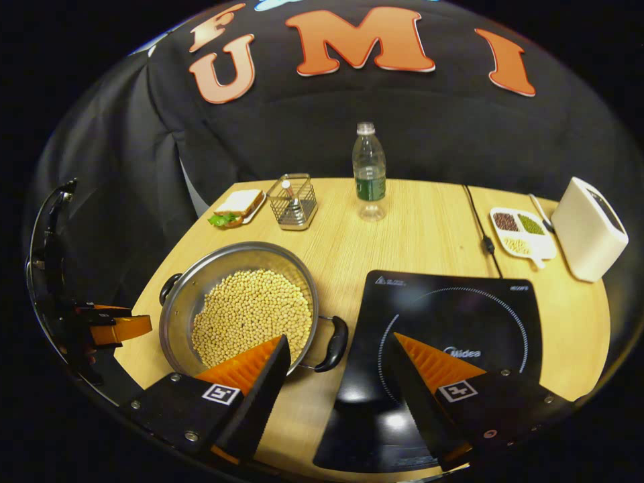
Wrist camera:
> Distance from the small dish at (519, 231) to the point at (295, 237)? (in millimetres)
478
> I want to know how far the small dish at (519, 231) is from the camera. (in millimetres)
301
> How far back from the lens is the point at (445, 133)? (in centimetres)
37.9
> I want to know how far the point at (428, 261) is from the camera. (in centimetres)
32.4
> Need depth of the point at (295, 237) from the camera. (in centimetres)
43.4
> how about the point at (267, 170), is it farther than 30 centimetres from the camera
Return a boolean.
True
